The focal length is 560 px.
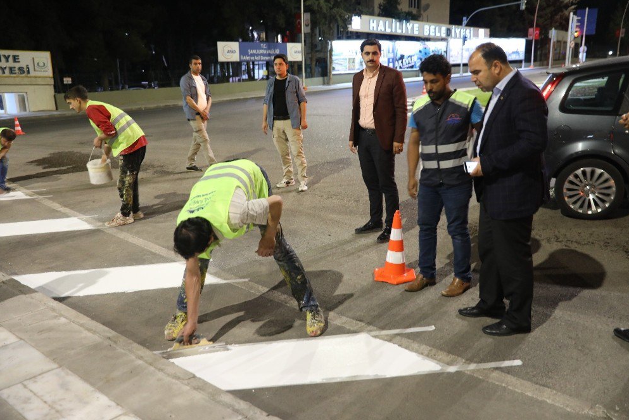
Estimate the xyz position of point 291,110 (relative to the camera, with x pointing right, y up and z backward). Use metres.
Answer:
(-0.34, 1.47, -8.26)

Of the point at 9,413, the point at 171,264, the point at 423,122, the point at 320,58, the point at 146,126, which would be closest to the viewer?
the point at 9,413

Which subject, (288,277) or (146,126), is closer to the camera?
(288,277)

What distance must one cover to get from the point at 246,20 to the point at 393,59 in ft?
49.7

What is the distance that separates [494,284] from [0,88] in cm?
2655

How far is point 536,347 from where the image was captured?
3.84 m

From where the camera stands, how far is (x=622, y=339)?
3910mm

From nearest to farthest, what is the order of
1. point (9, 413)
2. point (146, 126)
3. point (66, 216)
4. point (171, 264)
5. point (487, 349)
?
point (9, 413) < point (487, 349) < point (171, 264) < point (66, 216) < point (146, 126)

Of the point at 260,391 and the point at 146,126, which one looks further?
the point at 146,126

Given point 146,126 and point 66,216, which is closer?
point 66,216

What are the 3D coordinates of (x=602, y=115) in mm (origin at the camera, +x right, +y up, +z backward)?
(3275, 1071, -6330)

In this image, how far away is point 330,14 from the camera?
4059 centimetres

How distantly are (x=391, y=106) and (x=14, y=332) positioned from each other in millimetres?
4092

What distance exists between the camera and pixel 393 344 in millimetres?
3938

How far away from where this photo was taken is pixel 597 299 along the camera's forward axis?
4582 mm

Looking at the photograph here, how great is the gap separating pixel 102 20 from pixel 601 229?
2945cm

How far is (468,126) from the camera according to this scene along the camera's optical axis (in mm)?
4471

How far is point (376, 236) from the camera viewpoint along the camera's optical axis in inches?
250

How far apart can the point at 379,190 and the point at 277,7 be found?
3663 centimetres

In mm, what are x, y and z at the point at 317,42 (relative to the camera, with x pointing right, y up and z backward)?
(194, 12729, -42437)

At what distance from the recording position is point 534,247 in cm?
586

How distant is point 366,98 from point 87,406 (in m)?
4.19

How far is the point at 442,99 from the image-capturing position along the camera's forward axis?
4455mm
